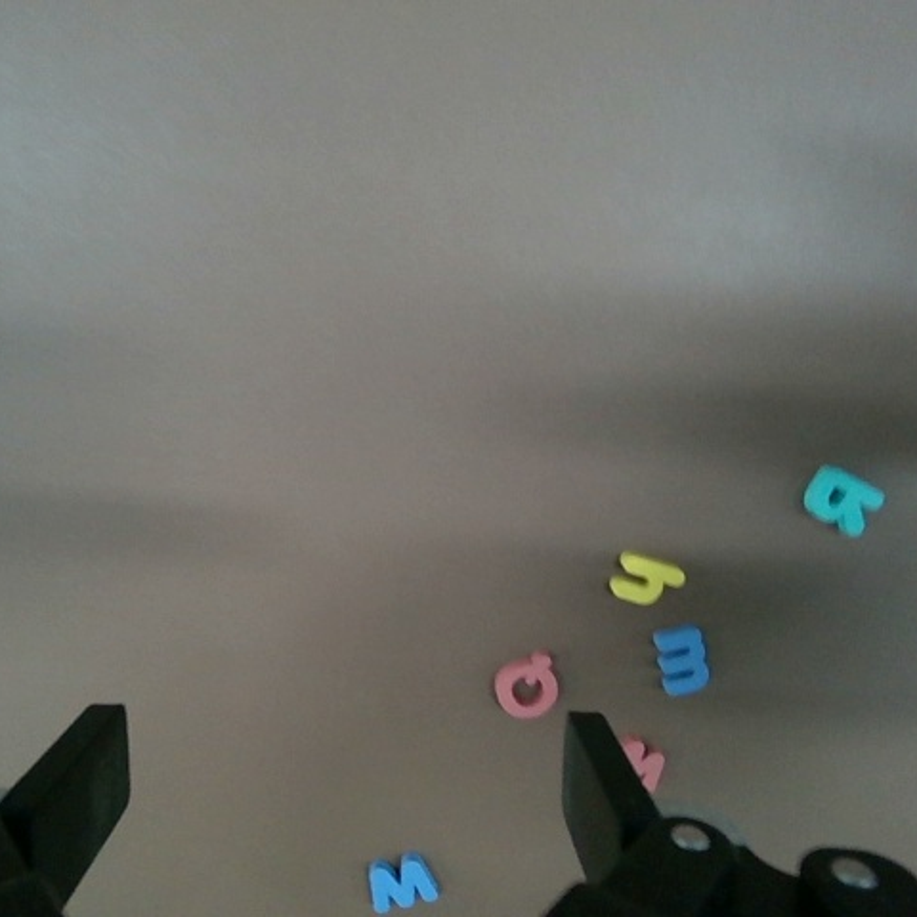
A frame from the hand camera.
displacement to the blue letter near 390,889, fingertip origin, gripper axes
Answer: 0.8 cm right; 21.0 cm down; 25.2 cm forward
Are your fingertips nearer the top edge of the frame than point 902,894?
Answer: yes
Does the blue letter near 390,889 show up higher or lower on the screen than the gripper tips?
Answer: lower
